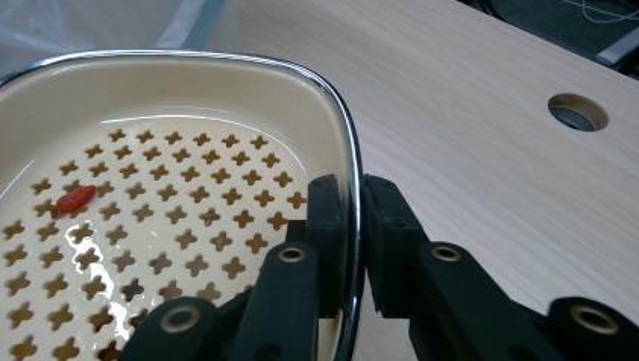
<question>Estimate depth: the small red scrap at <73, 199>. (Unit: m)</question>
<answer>Approximately 0.105 m.</answer>
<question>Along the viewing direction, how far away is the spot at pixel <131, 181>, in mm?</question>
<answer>It's about 117 mm away.</answer>
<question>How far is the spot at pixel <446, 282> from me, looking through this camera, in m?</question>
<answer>About 0.061 m.</answer>
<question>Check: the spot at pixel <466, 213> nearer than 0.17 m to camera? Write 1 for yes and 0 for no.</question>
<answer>0</answer>
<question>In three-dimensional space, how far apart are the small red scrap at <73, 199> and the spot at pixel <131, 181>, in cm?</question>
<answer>Around 1.8 cm, point to point.</answer>
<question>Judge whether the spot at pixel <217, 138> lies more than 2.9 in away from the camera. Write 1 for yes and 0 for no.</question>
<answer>1</answer>
